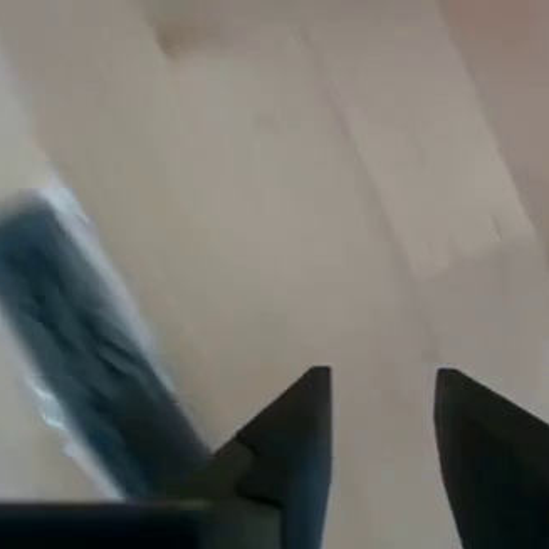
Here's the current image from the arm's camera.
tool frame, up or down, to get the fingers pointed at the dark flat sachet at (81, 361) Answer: down
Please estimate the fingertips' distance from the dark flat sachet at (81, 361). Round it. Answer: 11 cm
